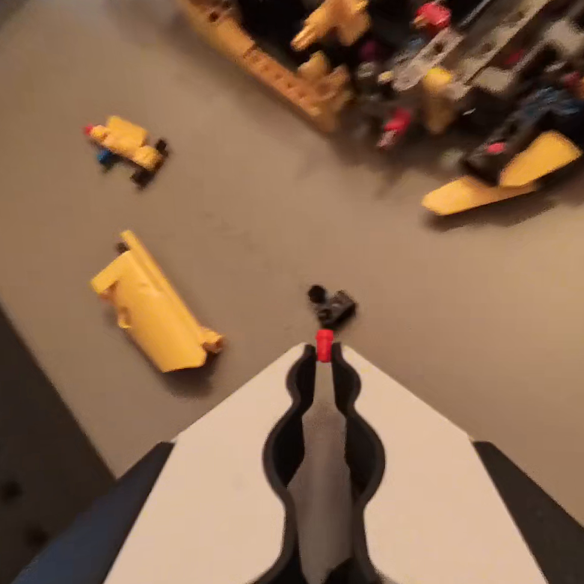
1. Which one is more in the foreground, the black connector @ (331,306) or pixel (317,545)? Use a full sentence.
Of the black connector @ (331,306) and pixel (317,545), the camera is closer to pixel (317,545).
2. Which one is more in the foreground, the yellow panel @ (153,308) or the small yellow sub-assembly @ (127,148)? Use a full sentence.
Of the yellow panel @ (153,308) and the small yellow sub-assembly @ (127,148), the camera is closer to the yellow panel.
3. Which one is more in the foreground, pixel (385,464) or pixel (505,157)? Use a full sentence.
Of pixel (385,464) and pixel (505,157), the camera is closer to pixel (385,464).
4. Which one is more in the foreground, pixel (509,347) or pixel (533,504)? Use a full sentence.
Of pixel (509,347) and pixel (533,504), the camera is closer to pixel (533,504).
